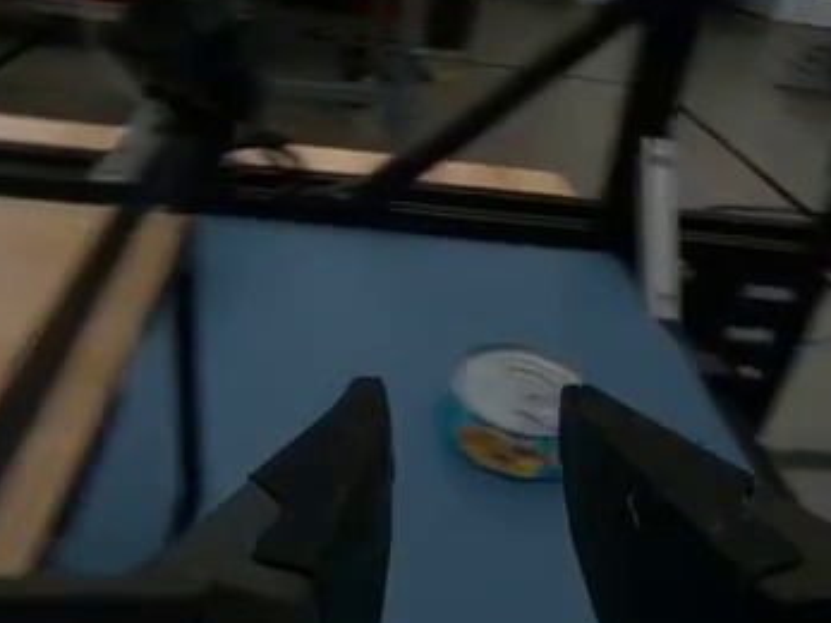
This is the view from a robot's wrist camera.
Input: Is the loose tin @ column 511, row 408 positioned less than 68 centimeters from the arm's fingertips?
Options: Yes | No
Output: Yes
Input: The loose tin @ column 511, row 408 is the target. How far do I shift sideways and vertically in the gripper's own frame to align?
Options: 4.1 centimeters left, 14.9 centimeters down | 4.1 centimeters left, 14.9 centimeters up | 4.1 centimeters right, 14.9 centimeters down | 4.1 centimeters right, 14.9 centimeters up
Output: 4.1 centimeters right, 14.9 centimeters down
